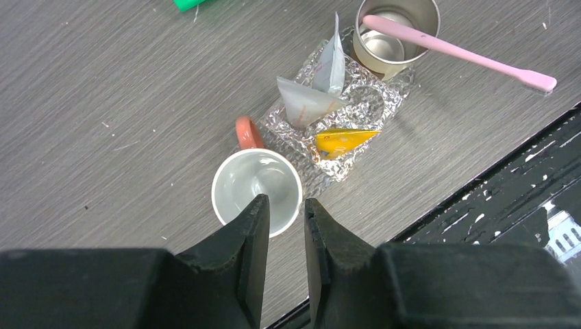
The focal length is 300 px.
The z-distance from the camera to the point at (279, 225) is 269 mm.
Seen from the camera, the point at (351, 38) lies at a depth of 358 mm.
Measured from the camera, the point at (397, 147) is 358 mm away.
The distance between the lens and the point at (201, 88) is 374 mm.
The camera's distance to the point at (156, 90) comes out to 378 mm.
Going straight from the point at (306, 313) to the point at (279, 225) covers 166 mm.
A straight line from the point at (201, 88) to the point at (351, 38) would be 195 mm long.
